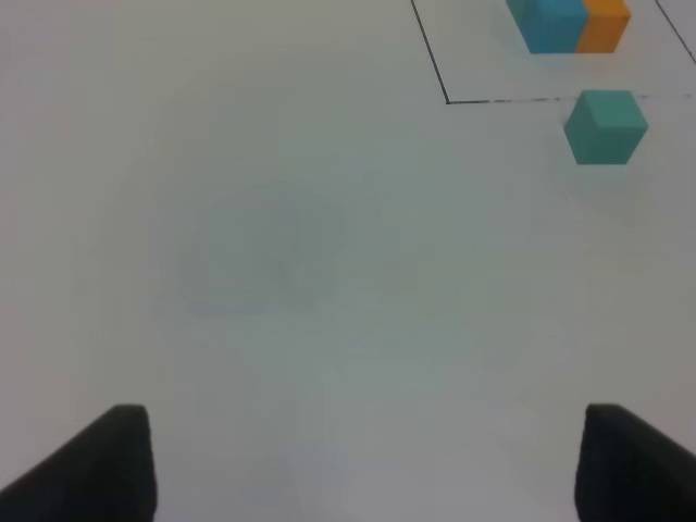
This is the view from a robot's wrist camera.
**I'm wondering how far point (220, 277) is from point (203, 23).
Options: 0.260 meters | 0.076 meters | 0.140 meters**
0.260 meters

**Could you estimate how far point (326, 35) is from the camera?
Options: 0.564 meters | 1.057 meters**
0.564 meters

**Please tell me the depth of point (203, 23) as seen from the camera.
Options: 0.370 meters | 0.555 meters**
0.555 meters

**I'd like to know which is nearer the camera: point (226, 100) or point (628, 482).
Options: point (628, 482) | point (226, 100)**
point (628, 482)

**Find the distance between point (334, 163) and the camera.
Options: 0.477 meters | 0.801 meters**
0.477 meters

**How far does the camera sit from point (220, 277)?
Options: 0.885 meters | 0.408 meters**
0.408 meters

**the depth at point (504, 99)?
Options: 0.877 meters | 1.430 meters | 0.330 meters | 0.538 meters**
0.538 meters

